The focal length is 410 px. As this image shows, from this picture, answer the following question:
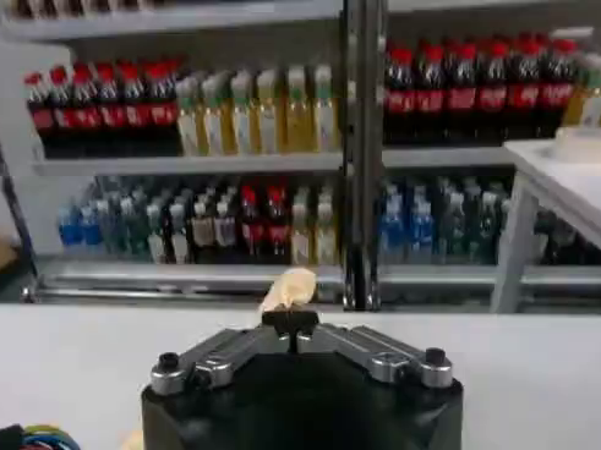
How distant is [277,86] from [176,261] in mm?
589

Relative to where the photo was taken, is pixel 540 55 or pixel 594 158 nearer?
pixel 594 158

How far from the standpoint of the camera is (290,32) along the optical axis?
4.095 feet

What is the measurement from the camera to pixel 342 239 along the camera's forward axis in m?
1.171

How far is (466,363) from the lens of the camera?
0.967ft

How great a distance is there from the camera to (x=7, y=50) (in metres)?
1.621

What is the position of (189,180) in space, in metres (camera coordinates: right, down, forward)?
(-0.372, -0.148, 1.332)

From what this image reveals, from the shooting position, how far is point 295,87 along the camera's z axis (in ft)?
3.373

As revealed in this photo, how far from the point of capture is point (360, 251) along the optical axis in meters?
1.078

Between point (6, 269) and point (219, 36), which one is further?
point (6, 269)

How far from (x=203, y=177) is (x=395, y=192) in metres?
0.615

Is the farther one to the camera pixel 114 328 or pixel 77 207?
pixel 77 207

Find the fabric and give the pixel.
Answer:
(289, 290)

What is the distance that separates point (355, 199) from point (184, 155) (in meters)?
0.475

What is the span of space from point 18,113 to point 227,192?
46.69 inches

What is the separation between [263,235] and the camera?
1156 millimetres

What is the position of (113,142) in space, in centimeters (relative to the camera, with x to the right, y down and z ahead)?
(-53.1, -23.3, 111.9)

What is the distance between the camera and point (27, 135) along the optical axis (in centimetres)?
174.6
